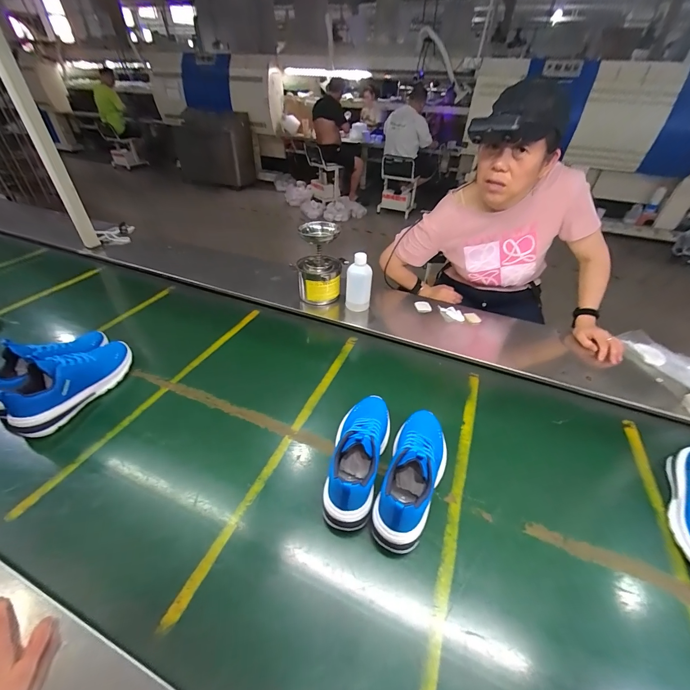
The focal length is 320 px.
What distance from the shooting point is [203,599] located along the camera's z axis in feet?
1.539

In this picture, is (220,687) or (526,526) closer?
(220,687)

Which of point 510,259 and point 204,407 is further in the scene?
point 510,259

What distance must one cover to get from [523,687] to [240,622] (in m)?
0.385

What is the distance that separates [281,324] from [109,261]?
769 mm

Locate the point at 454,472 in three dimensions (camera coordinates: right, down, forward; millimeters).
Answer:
(217, 252, 631)

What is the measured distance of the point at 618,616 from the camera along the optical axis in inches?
18.83

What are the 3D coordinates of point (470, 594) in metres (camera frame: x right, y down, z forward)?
(0.189, 0.377, 0.485)

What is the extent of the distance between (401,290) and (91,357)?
911 mm

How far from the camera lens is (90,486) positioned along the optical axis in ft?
1.957

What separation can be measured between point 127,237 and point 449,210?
49.75 inches

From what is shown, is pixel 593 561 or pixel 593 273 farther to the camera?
pixel 593 273

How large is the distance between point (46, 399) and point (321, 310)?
2.231 feet

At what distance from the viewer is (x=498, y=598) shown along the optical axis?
48.3 cm

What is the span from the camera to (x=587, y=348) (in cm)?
90.6

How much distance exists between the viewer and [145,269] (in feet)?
3.814

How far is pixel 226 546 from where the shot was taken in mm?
519

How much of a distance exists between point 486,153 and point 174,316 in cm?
97.7

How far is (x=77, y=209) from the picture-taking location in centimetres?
111.9

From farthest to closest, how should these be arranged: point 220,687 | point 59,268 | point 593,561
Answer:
point 59,268 > point 593,561 > point 220,687

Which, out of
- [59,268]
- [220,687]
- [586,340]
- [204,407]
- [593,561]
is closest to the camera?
[220,687]

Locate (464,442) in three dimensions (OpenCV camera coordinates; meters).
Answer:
(0.254, 0.207, 0.682)

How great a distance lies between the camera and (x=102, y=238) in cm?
128.2
